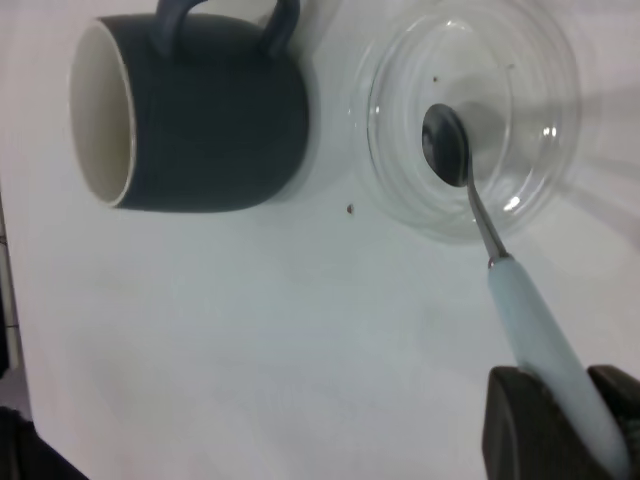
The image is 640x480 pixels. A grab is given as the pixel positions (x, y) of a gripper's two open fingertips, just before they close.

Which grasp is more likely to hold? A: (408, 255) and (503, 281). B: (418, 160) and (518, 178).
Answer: B

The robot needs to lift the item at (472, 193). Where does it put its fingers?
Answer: [[429, 187], [510, 139]]

